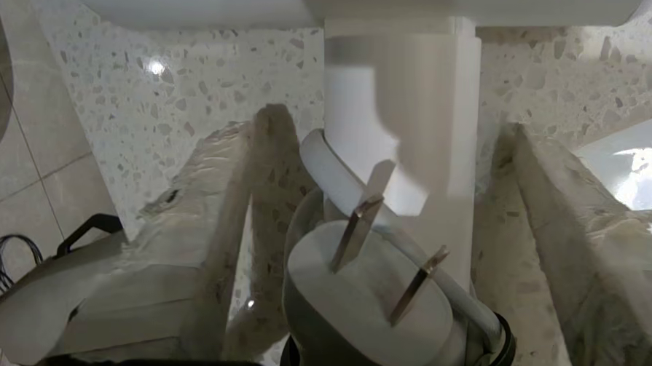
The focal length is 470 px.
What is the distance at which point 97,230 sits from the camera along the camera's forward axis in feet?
3.388

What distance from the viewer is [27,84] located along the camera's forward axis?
4.325ft

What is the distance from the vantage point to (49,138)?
1319 mm

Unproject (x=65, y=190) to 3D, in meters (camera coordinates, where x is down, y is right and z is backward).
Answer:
(0.019, -0.718, -1.324)

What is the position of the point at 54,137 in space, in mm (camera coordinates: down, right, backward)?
(-126, -747, -1314)

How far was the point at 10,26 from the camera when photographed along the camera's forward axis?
1.309m

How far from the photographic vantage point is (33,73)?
4.286 ft

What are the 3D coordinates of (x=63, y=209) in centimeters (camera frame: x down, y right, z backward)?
(7.4, -72.8, -133.4)

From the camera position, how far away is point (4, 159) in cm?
137.7

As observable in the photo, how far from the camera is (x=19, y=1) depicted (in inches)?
50.45

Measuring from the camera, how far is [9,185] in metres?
1.380

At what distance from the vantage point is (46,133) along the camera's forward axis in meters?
1.319
